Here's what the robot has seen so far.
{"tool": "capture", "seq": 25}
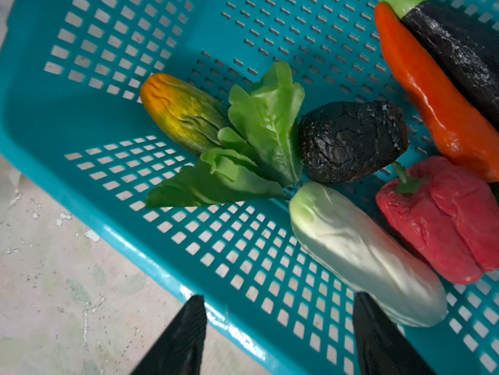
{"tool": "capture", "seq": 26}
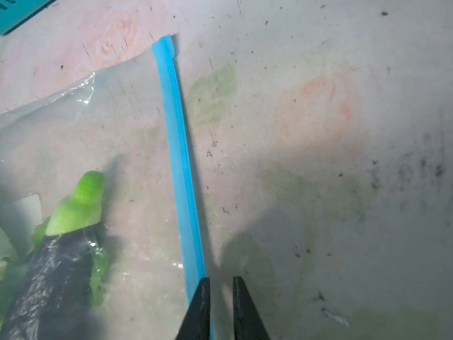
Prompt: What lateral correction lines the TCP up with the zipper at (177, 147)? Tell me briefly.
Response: 2.3 cm to the left.

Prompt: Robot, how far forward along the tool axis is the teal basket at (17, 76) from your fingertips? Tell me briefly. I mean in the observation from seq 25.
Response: Estimated 9.4 cm.

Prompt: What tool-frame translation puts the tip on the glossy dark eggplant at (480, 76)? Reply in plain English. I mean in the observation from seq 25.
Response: 12.6 cm to the right, 5.8 cm up and 10.0 cm forward from the fingertips.

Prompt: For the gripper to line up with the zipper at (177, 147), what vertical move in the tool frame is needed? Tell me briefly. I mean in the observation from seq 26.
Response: Move 5.0 cm up.

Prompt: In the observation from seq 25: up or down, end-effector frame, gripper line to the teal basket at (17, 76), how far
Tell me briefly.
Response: Target offset 5.9 cm up.

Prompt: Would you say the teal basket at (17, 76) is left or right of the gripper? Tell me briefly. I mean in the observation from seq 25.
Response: Should be left.

